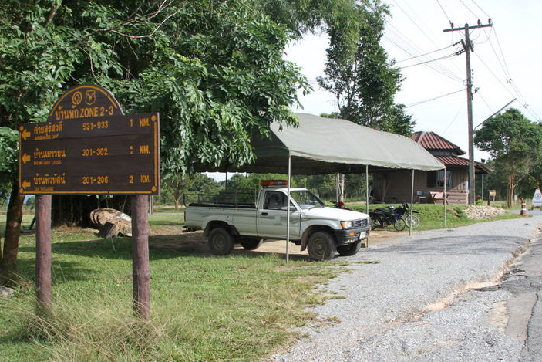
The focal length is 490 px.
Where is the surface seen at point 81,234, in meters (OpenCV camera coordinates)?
(-6.95, 1.96, 18.27)

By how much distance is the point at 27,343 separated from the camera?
5559 millimetres

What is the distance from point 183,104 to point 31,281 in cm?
453

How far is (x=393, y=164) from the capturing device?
1531 centimetres

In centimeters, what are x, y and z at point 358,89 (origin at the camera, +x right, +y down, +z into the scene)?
(559, -582, 3070)

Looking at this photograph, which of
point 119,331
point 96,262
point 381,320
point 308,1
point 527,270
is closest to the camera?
point 119,331

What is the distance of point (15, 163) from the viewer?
6974 mm

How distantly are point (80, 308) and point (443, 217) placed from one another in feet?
65.2

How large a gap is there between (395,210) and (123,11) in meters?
13.8

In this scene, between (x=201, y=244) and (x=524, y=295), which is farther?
(x=201, y=244)

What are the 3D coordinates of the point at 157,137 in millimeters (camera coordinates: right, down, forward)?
(-1211, -470, 5310)

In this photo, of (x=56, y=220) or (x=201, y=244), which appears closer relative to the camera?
(x=201, y=244)

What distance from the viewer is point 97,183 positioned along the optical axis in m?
5.60

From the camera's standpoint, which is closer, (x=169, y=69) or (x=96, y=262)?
(x=169, y=69)

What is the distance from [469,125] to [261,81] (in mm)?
20438

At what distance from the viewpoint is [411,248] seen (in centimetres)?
1340

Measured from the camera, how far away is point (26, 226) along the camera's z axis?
2293 centimetres

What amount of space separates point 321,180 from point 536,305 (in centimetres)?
5729

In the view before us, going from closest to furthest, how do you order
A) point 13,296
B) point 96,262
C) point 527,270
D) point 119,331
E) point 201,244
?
1. point 119,331
2. point 13,296
3. point 527,270
4. point 96,262
5. point 201,244

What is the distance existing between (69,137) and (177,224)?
1704cm

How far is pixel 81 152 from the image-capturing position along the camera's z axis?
5764mm

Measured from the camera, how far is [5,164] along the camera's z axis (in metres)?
6.78

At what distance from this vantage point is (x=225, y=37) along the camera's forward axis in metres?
9.87
